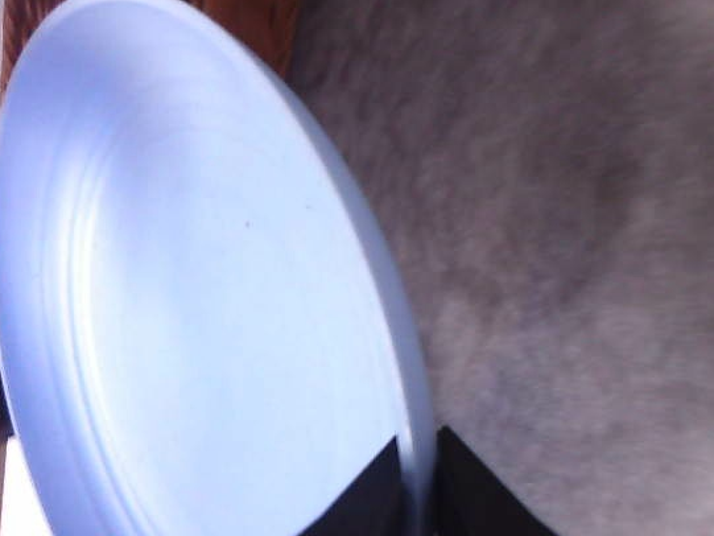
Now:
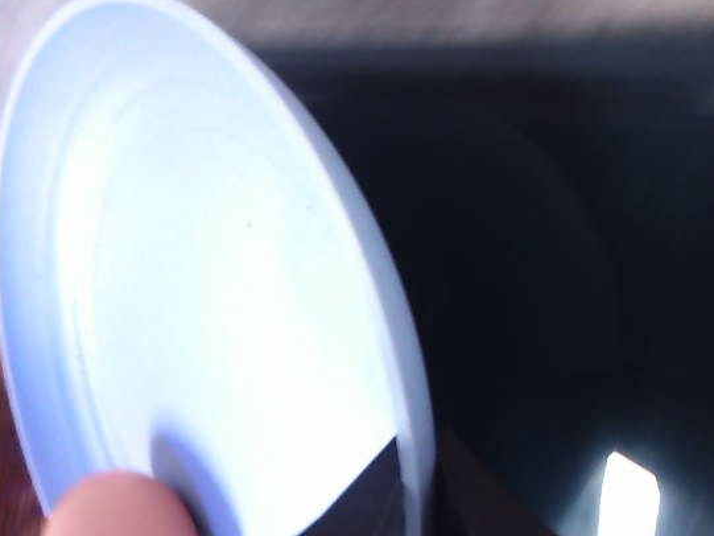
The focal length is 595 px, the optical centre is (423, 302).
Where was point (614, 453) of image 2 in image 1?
out of view
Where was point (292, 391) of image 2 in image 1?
out of view
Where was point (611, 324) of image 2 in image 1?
out of view
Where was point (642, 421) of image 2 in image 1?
out of view
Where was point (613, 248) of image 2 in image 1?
out of view
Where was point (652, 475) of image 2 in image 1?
out of view
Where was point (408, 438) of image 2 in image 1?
moved
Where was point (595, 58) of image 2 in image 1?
out of view
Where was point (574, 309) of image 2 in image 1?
out of view
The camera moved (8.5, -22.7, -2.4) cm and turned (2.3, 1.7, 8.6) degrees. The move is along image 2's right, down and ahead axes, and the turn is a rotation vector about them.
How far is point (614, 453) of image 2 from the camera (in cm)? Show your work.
Match in image 1: out of view, so can't triangulate
Estimated depth ≈ 12.6 cm
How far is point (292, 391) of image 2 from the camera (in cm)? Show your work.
Match in image 1: out of view, so can't triangulate
Estimated depth ≈ 15.2 cm
